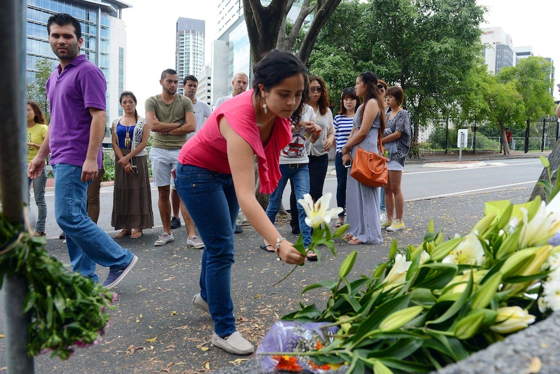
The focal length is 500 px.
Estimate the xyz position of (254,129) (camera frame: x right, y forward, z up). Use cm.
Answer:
(-13, 252, 29)

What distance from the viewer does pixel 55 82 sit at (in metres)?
4.05

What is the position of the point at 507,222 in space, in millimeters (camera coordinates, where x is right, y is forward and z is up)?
(876, 1915, -135)

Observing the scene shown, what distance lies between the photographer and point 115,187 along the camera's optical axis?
643 centimetres

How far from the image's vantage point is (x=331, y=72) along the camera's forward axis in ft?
69.6

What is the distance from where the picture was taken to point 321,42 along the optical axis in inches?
917

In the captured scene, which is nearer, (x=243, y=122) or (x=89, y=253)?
(x=243, y=122)

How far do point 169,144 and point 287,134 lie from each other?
3.72 m

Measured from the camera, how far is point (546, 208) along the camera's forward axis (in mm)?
1932

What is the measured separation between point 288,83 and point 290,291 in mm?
2177

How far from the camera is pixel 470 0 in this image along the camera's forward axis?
22047 mm

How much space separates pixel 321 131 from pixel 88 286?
445 centimetres

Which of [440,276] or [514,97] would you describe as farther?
[514,97]

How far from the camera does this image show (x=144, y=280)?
4598 mm

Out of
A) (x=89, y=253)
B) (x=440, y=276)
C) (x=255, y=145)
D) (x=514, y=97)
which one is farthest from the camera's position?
(x=514, y=97)

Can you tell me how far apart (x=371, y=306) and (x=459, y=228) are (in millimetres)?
5468

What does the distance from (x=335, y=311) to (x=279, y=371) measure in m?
0.33

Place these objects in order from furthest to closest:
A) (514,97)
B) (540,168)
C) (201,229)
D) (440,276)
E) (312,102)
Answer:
1. (514,97)
2. (540,168)
3. (312,102)
4. (201,229)
5. (440,276)

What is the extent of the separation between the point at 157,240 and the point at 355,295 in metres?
4.42

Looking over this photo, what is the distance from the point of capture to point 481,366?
1102 mm

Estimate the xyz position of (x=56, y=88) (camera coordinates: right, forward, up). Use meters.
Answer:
(-1.81, 4.01, 0.79)

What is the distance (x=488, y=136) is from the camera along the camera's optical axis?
110 ft

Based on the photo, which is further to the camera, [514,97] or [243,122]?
[514,97]
